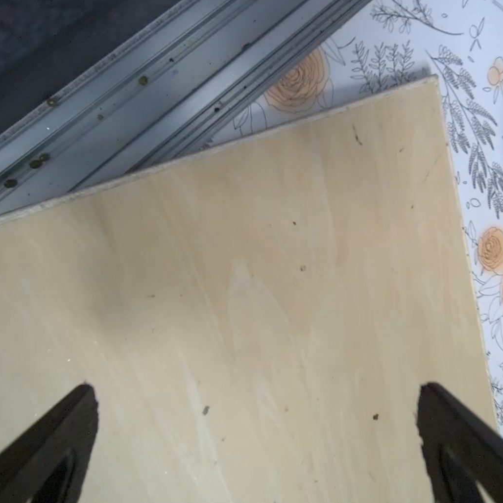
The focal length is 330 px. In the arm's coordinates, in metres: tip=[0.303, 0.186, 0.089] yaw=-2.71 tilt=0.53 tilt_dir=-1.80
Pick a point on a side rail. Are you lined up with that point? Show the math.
Side rail: at (135, 87)
Going straight down, the gripper lands at: (208, 315)
Error right in the image ~ -0.030 m
Error up in the image ~ 0.111 m
Image right, in the arm's axes = (cos(yaw), sin(yaw)) = (cos(-2.71), sin(-2.71)) = (-0.908, -0.418)
Image up, in the arm's axes = (-sin(yaw), cos(yaw)) = (0.418, -0.908)
Move = error right * image right + error up * image up = -0.030 * (-0.908, -0.418) + 0.111 * (0.418, -0.908) = (0.074, -0.088) m
Target = tip + move = (0.303, 0.186) + (0.074, -0.088) = (0.377, 0.098) m
Distance to move = sqrt(0.074**2 + (-0.088)**2) = 0.115 m
Lined up (within 0.02 m)? 0.115 >= 0.02, so no
